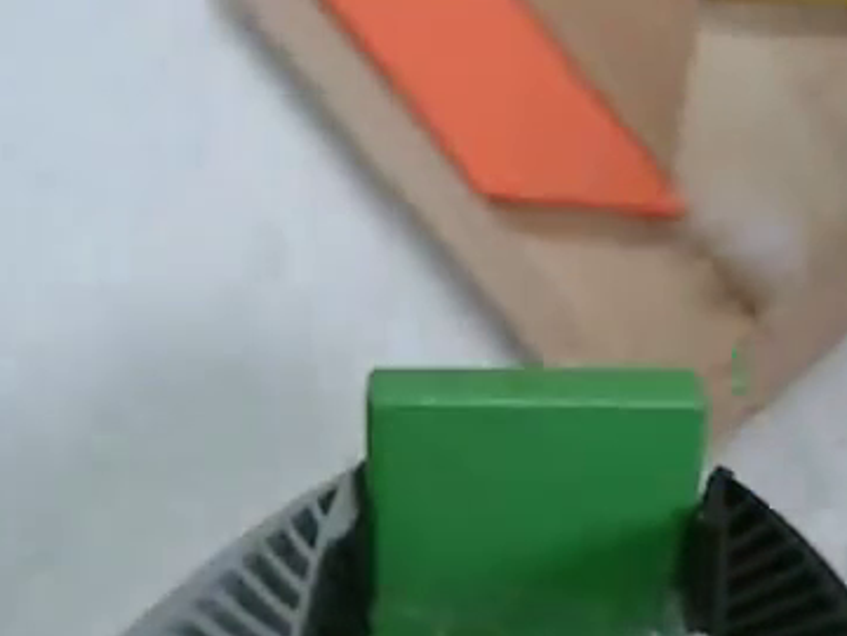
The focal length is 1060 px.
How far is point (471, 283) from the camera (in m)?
0.187
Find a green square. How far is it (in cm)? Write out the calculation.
Location: (532, 495)
Edge pixels: (375, 525), (683, 525)
Span in the image = 683 - 375 = 308 px
Real span ≈ 3.4 cm
Distance = focal length * real span / span in the image = 1060 * 3.4 / 308 = 11.7 cm
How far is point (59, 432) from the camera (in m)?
0.190
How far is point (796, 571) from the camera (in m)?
0.107
